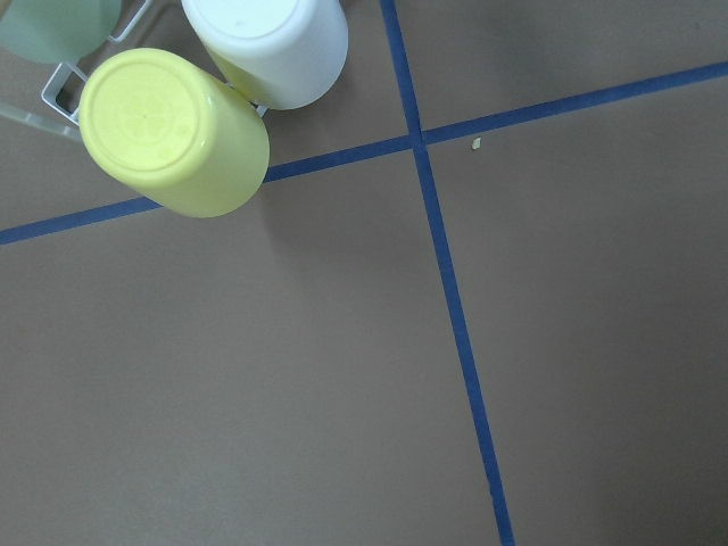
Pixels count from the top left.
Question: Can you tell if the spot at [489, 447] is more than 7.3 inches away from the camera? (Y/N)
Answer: Y

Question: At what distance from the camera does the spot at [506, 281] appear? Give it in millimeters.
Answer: approximately 376 millimeters

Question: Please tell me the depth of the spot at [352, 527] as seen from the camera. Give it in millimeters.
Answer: approximately 390 millimeters

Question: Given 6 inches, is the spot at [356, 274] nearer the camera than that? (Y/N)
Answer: N

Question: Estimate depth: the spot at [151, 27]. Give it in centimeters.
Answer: approximately 36.5 centimeters

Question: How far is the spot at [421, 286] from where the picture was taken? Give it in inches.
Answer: approximately 14.8 inches

